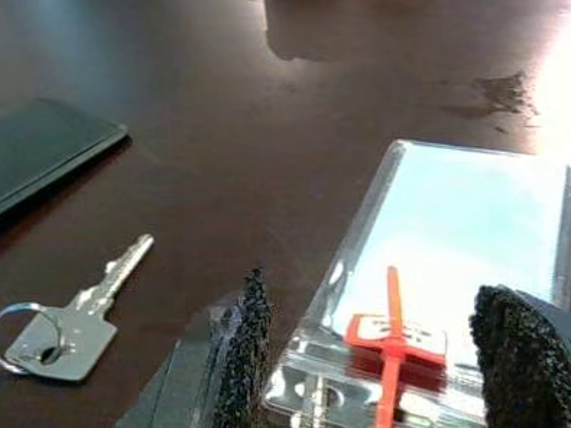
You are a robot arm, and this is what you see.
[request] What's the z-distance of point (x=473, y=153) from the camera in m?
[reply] 0.198 m
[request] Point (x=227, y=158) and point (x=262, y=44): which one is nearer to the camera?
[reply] Point (x=227, y=158)
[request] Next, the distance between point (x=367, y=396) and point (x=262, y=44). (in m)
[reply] 0.202 m
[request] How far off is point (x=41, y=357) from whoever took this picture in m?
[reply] 0.164 m
